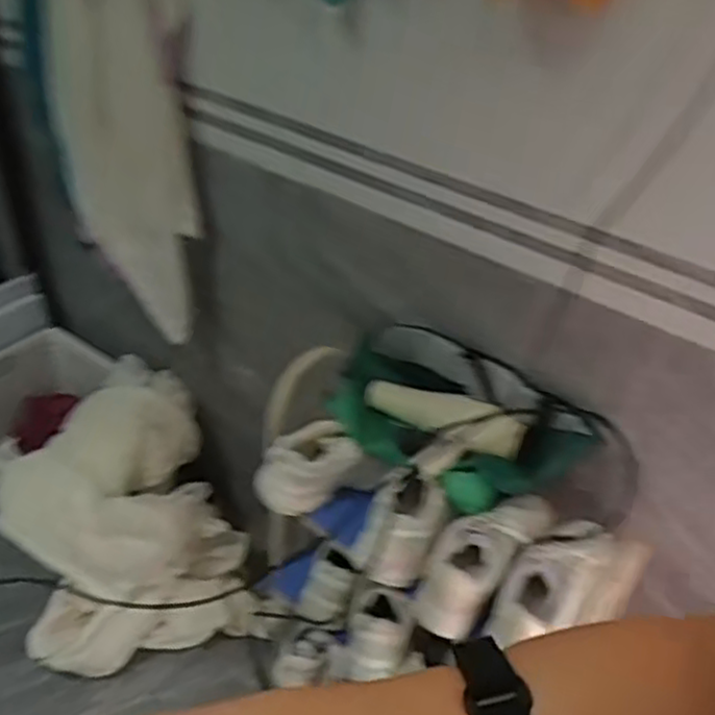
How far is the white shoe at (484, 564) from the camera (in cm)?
104.8
